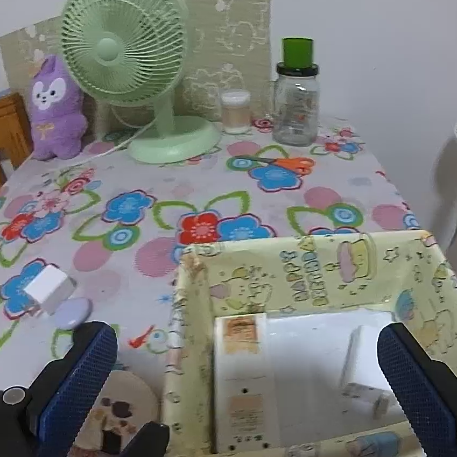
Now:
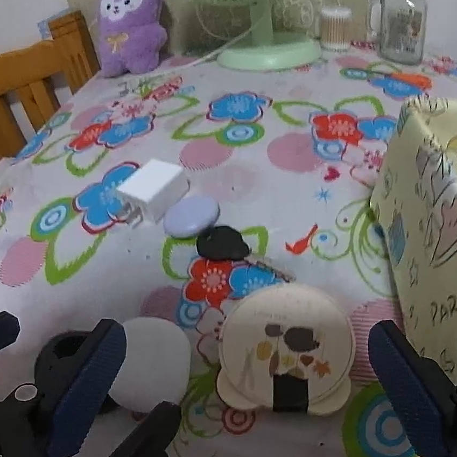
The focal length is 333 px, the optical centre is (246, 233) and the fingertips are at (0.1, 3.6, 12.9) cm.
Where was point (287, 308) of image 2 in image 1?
[116, 388]
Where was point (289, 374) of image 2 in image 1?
[112, 431]
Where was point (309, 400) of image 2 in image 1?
[121, 448]
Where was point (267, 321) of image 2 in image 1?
[103, 396]
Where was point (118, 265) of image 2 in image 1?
[24, 346]
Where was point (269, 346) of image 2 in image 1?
[102, 412]
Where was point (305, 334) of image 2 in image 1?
[125, 407]
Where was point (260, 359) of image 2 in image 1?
[96, 420]
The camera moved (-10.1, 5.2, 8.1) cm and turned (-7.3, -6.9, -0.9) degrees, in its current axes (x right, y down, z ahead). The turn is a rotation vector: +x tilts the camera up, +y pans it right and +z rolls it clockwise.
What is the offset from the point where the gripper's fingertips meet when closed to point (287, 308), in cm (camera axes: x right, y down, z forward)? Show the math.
Same point in image 1: (116, 388)
Lens distortion: too large to triangulate
Depth ≈ 18.2 cm
Right of the camera = (x - centre x) × depth / focal length = (287 - 246) × 18.2 / 333 = 2.2 cm
Down from the camera = (y - centre y) × depth / focal length = (308 - 233) × 18.2 / 333 = 4.1 cm
From the fingertips = (right, down, depth) - fingertips = (2.2, 4.1, 18.2) - (0.1, 3.6, 12.9) = (2.1, 0.5, 5.3) cm
Between the fingers? no
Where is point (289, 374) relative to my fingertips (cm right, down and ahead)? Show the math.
Same point in image 1: (112, 431)
Lens distortion: too large to triangulate
Depth ≈ 15.6 cm
Right of the camera ≈ 2.2 cm
Down from the camera ≈ 7.1 cm
From the fingertips = (right, down, depth) - fingertips = (2.2, 7.1, 15.6) - (0.1, 3.6, 12.9) = (2.1, 3.5, 2.7) cm
Between the fingers? no
